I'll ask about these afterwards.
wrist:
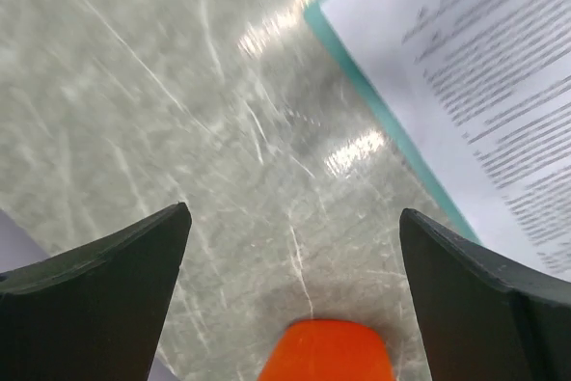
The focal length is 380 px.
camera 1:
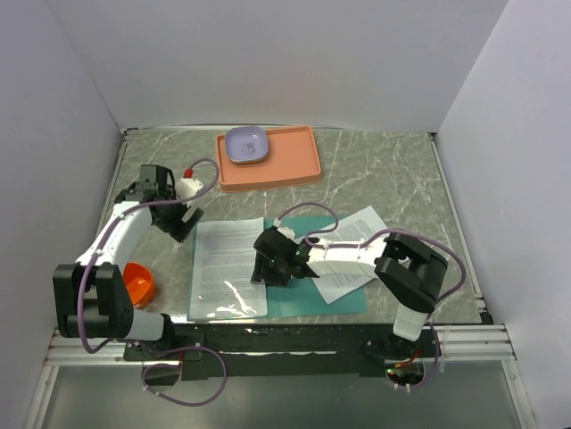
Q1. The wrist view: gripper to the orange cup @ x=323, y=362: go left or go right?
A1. right

